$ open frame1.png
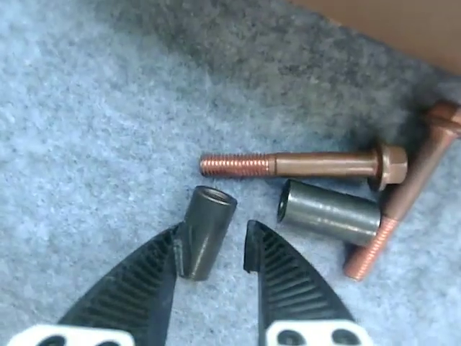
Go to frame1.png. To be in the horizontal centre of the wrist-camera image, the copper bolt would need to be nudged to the left.
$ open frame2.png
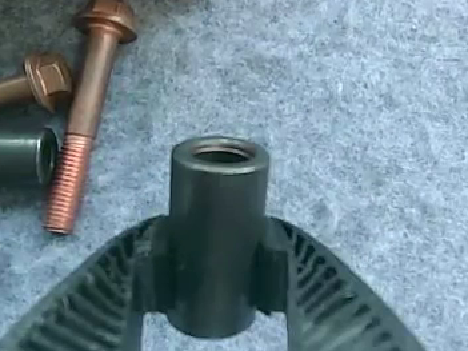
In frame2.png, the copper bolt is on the left.
